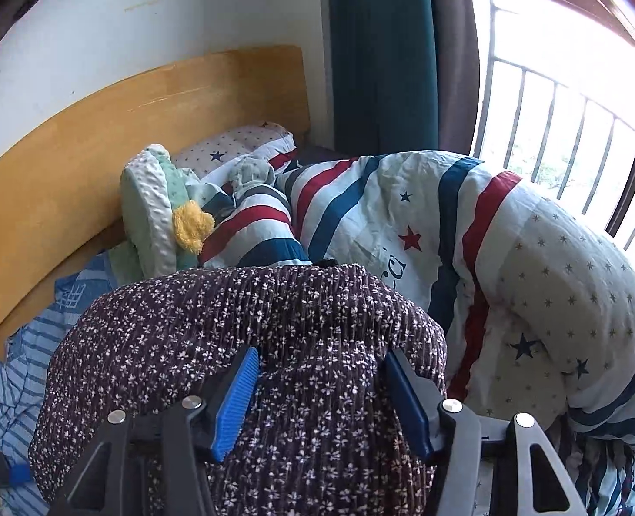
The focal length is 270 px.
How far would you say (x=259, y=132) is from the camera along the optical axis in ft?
2.110

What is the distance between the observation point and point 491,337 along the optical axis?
275 millimetres

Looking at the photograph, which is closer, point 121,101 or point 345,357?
point 345,357

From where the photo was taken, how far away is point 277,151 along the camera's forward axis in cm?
63.2

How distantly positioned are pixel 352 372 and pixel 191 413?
0.065 m

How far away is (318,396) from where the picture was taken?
94 millimetres

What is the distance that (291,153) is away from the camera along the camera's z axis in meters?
0.657

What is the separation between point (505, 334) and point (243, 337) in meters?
0.309

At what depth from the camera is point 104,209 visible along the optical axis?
532 millimetres

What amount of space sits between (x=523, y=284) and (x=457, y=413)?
25.2 centimetres

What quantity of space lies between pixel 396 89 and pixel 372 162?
326 mm

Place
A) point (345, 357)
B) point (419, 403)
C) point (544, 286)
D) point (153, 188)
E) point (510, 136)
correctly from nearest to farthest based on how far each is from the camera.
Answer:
point (419, 403) → point (345, 357) → point (544, 286) → point (153, 188) → point (510, 136)

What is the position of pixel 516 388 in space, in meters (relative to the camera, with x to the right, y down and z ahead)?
(0.231, 0.144, 0.217)

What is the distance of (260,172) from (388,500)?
59.2 cm

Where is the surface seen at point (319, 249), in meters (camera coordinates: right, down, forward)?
(0.004, -0.014, 0.450)

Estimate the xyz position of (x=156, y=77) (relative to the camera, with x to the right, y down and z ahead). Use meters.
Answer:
(-0.400, -0.469, 0.469)

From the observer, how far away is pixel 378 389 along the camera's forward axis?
0.097 meters

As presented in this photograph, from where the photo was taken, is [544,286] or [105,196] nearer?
[544,286]

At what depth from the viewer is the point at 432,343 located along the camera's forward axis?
11.5 cm

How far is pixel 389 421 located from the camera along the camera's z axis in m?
0.086

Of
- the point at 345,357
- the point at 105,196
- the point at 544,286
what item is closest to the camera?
the point at 345,357

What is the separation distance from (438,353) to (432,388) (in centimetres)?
3.9
